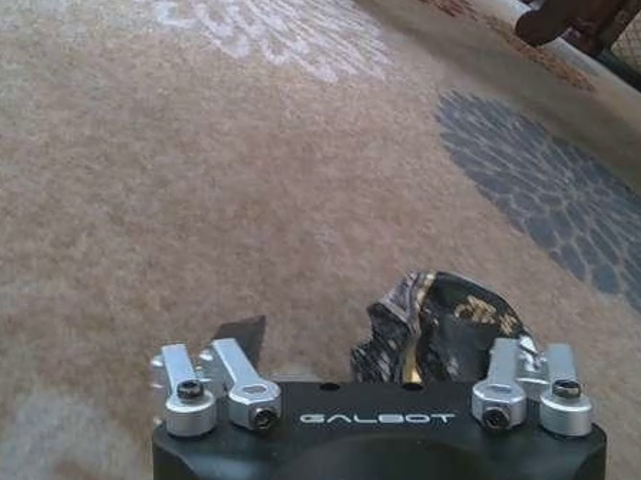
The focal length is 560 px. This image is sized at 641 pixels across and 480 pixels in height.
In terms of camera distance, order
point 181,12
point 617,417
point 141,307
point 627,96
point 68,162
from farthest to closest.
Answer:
1. point 627,96
2. point 181,12
3. point 617,417
4. point 68,162
5. point 141,307

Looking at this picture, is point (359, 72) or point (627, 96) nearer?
point (359, 72)

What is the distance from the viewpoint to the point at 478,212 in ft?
1.487

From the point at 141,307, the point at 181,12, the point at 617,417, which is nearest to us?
the point at 141,307

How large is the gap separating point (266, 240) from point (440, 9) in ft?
2.900

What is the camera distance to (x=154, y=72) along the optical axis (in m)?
0.376

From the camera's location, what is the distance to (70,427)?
19.0cm

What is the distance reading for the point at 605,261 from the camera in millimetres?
506

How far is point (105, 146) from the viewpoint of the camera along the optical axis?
29.8 cm

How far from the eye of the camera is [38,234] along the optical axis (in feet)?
0.780

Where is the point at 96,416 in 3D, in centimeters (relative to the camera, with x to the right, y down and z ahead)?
(-7.6, 6.0, 19.6)

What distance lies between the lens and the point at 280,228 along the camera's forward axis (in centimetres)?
31.9

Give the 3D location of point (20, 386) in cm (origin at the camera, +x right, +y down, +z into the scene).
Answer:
(-10.0, 4.9, 19.1)

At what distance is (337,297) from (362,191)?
0.115m

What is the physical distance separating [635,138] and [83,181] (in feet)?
3.335

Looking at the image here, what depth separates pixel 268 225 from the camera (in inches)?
12.44

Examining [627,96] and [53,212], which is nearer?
[53,212]

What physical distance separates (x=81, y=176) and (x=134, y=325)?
0.090 meters

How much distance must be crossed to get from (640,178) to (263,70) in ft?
2.012

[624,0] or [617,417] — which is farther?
[624,0]

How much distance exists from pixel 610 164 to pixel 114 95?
2.274ft

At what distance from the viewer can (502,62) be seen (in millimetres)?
936

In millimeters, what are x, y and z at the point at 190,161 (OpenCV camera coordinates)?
(-75, -46, 324)
